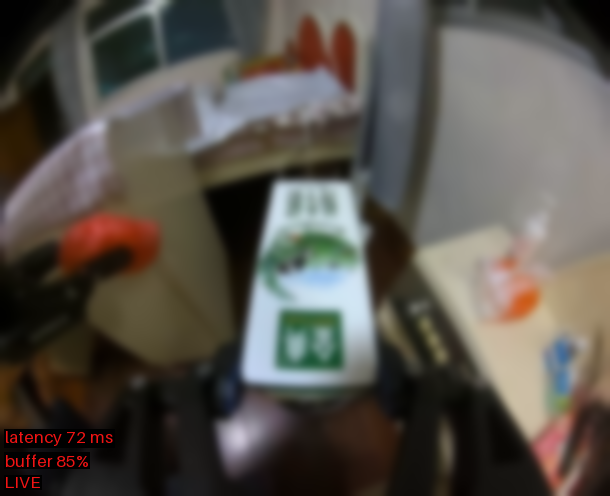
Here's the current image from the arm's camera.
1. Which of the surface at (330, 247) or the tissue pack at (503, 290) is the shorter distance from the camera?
surface at (330, 247)
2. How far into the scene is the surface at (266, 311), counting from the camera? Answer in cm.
9.3
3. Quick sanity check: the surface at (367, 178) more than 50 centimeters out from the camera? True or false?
true
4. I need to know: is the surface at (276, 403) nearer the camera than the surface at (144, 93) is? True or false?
true
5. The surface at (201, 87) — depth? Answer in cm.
104.6
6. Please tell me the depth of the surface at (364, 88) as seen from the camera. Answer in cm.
80.2
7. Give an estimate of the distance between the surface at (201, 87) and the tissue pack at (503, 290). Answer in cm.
166.9
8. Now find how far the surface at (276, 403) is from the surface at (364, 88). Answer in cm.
126.5
